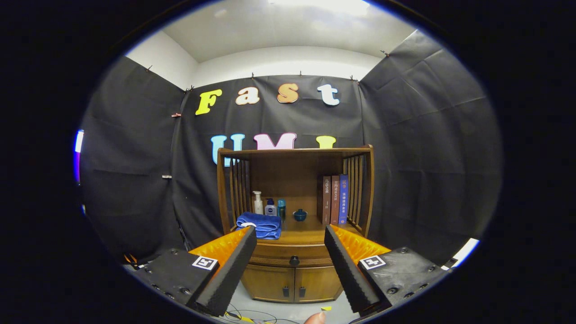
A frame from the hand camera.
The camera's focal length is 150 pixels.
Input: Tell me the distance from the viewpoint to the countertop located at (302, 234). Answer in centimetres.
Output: about 55.0 centimetres
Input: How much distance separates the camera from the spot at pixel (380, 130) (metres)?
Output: about 1.026 metres
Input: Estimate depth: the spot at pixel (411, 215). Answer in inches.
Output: about 27.4 inches
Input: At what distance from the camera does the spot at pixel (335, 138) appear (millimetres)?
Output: about 1169 millimetres
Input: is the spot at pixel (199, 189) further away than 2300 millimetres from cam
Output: no
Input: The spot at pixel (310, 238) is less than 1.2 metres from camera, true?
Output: yes
